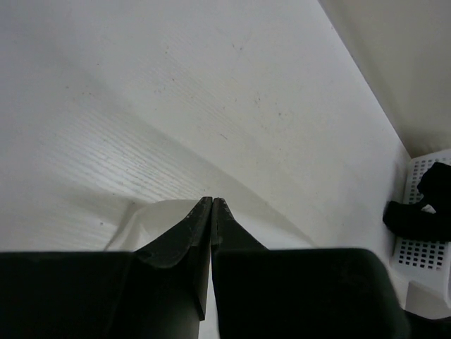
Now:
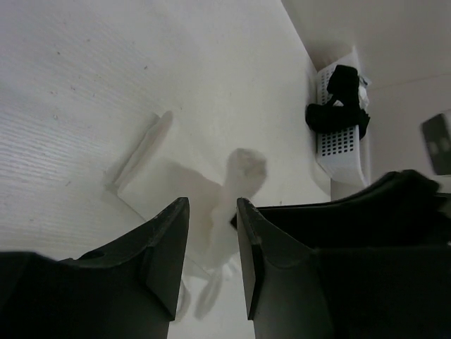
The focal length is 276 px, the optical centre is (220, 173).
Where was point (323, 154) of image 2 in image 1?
[400, 260]
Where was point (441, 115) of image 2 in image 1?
moved
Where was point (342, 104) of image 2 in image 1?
[433, 211]
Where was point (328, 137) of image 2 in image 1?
[410, 242]
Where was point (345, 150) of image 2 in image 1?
[430, 266]
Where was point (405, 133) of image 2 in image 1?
out of view
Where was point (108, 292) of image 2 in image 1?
on the gripper
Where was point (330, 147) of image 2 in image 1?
[410, 255]
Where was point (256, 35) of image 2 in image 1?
[330, 141]
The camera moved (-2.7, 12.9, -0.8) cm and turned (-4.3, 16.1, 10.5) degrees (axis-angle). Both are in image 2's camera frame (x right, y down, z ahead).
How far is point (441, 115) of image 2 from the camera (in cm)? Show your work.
In image 1: it moved, so can't triangulate
Estimated depth ≈ 18.3 cm
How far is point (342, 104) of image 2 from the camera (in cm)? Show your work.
In image 1: (433, 211)
Lens distortion: small
With the camera's turn undone = (433, 211) rotated by (4.3, -16.1, -10.5) degrees = (330, 159)
Disparity in y = 159 - 104 = 55 px
Pixels from centre = 159 - 173 = -14 px
Depth = (focal length * move down - pixels from centre * move ahead) / disparity = (276 * 12.9 - (-14) * (-0.8)) / 55 = (3560.4 - 11.2) / 55 = 3549.2 / 55 = 64.5 cm
